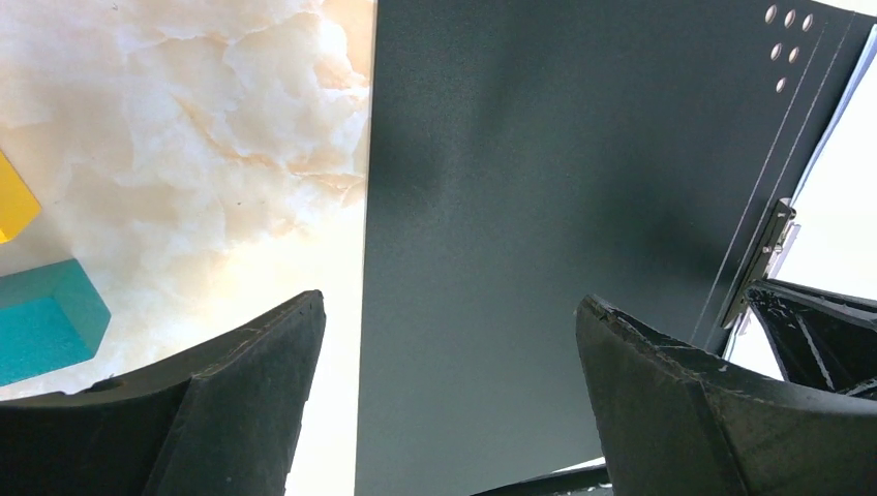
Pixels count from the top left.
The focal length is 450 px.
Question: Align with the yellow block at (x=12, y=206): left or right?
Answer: Left.

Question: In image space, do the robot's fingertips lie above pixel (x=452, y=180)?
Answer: No.

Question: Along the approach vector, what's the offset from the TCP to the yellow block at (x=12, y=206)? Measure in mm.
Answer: 8 mm.

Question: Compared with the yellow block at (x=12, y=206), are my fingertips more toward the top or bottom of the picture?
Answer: Bottom.

